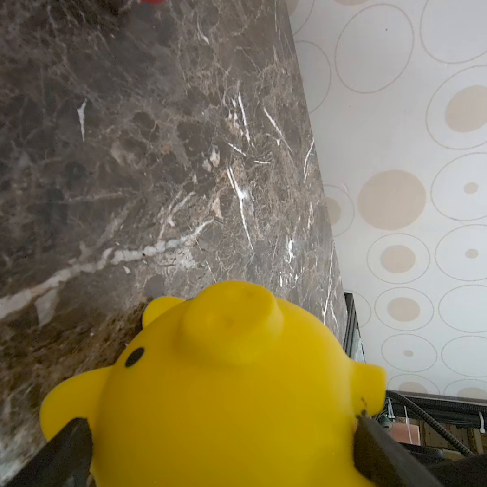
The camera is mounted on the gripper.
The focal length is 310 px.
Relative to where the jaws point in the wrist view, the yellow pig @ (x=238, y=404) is 19 millimeters up.
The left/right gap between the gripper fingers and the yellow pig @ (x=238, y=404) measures 5 millimeters right.
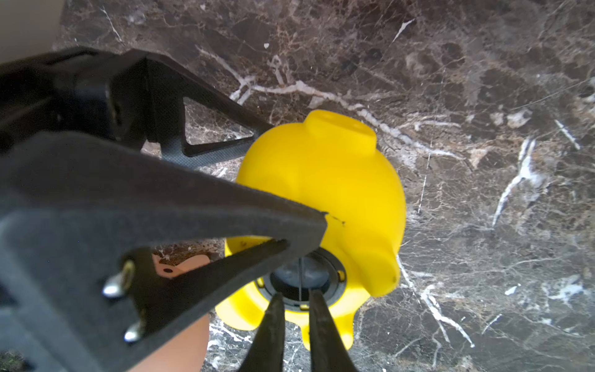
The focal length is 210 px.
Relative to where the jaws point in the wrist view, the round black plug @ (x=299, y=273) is 4 millimeters up.
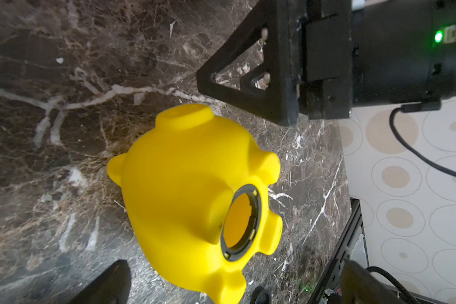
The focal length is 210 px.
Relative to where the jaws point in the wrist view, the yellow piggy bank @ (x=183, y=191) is 23 millimeters up.
